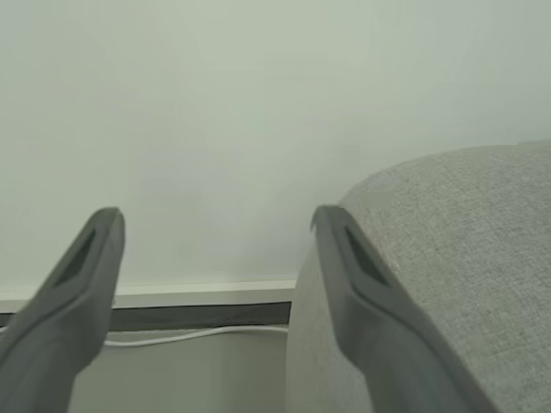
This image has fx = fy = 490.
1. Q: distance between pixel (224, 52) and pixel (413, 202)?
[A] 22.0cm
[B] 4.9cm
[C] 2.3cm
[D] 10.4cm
A
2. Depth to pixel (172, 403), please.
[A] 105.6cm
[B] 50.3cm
B
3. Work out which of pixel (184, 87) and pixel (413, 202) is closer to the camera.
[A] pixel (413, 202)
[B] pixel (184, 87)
A
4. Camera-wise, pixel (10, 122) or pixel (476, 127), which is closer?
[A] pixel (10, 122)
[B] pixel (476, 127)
A
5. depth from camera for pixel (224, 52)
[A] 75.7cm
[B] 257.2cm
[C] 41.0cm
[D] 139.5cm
C
